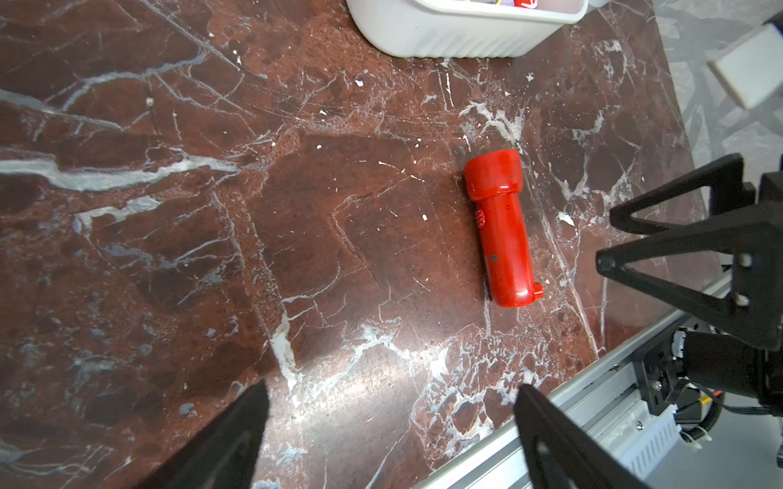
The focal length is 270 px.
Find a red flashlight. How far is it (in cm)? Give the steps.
Location: (493, 172)
Endpoints: (490, 153), (516, 307)
Apparent span = √((516 − 490)² + (307 − 153)²) = 156 px
Real span ≈ 11.9 cm
Depth = focal length × real span ÷ apparent span = 270 × 11.9 ÷ 156 = 20.6 cm
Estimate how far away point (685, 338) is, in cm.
35.0
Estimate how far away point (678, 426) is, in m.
0.35
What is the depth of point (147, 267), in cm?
15.0
